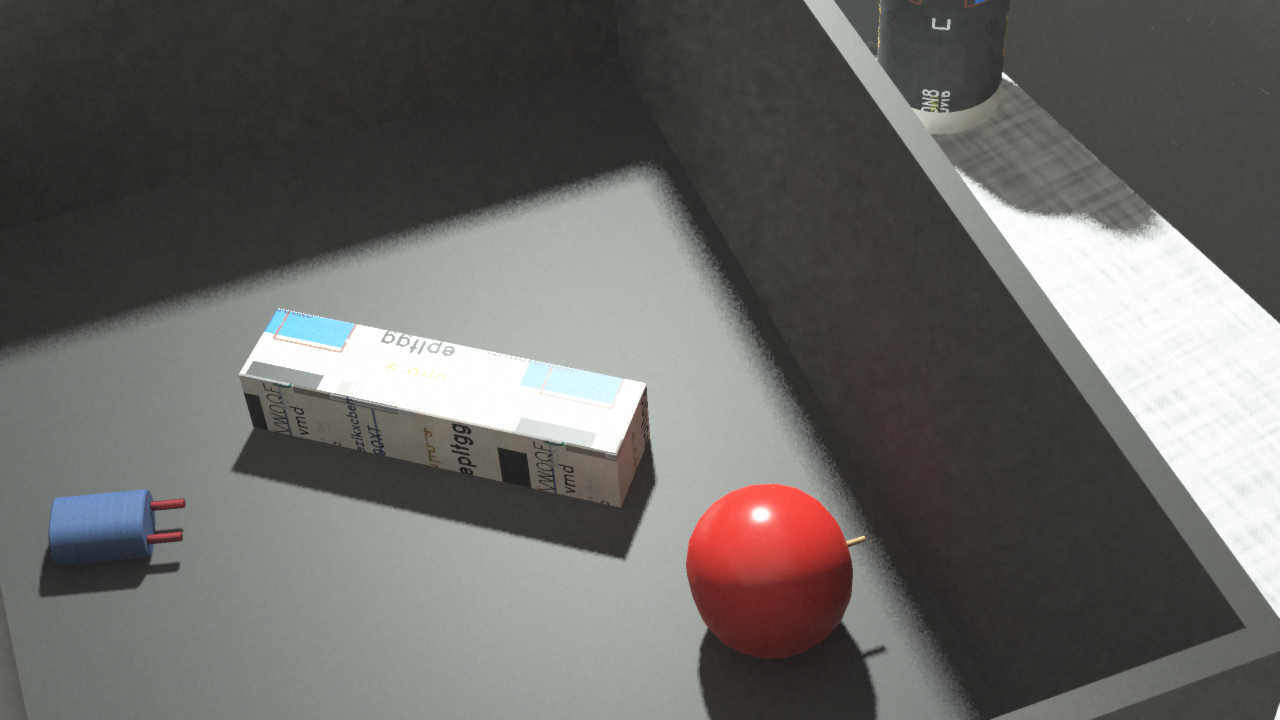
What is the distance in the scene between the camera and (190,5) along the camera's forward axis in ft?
3.40

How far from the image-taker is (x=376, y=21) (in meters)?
1.08

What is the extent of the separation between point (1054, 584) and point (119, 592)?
414 mm

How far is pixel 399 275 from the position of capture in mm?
1054

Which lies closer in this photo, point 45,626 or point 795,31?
point 795,31

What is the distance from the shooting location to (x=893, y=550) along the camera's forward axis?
0.92m

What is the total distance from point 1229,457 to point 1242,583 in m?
0.33

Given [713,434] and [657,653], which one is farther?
[713,434]

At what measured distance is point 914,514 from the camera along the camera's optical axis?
35.39 inches

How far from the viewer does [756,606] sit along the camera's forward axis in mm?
841

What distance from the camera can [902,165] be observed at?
0.79 meters

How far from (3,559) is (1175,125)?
0.70 m

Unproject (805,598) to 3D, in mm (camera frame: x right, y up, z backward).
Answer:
(66, -95, -842)

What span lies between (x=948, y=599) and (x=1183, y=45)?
44.7 centimetres

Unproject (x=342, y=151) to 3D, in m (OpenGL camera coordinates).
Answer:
(-0.158, 0.111, -1.120)

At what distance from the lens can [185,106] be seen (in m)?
1.08

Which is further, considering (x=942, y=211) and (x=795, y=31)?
(x=795, y=31)

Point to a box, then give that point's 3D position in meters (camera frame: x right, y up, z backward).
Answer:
[448, 406], at (-0.086, -0.021, -0.942)
